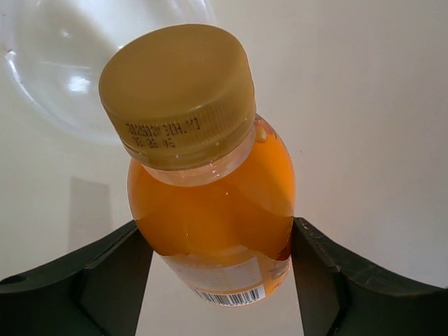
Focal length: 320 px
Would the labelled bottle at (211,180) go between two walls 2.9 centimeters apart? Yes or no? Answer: No
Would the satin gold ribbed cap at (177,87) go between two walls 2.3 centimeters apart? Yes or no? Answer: No
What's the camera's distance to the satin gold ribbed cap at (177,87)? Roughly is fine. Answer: 8 centimeters
